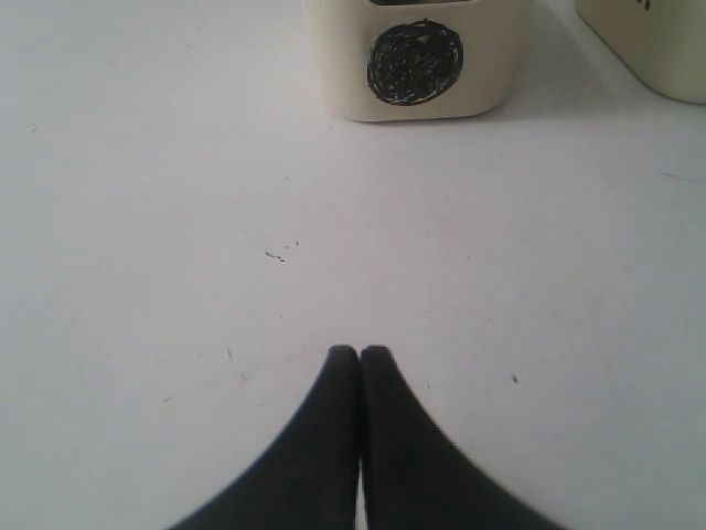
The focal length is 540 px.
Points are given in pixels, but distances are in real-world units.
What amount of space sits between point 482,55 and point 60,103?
354 mm

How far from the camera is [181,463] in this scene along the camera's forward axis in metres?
0.232

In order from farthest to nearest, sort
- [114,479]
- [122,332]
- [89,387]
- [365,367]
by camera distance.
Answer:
[122,332] → [89,387] → [114,479] → [365,367]

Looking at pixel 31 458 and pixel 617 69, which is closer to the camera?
pixel 31 458

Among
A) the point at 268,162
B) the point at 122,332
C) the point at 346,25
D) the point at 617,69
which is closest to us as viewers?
the point at 122,332

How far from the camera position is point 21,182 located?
0.388 meters

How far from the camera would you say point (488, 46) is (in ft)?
1.253

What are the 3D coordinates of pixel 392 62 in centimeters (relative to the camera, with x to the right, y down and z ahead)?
(2.9, -12.5, 38.3)

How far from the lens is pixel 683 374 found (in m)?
0.256

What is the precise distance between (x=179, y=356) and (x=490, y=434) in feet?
0.502

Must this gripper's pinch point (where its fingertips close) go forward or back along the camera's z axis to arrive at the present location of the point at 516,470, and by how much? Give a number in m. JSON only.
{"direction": "forward", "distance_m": 0.105}

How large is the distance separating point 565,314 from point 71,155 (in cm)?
36.2

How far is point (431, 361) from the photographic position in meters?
0.265

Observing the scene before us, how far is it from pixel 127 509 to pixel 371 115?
1.000ft

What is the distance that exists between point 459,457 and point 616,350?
0.730 feet

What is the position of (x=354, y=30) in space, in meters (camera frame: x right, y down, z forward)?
(0.002, -0.141, 0.366)

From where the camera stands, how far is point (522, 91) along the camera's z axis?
0.456 meters

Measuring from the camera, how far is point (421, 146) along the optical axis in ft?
1.329

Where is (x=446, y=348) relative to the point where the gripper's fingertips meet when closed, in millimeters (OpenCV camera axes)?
(46, 22, 151)

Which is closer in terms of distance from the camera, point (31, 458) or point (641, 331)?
point (31, 458)

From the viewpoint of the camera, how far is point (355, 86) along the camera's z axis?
1.316 feet

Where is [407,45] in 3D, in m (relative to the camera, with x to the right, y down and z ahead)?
(0.039, -0.133, 0.373)

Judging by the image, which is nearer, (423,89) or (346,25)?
(346,25)

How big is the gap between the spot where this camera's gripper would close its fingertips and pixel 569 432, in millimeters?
158

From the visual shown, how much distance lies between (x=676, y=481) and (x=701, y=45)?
305 mm

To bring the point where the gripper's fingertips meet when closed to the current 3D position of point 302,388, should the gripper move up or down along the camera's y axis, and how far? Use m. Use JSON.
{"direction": "down", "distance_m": 0.038}

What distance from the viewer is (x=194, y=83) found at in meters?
0.489
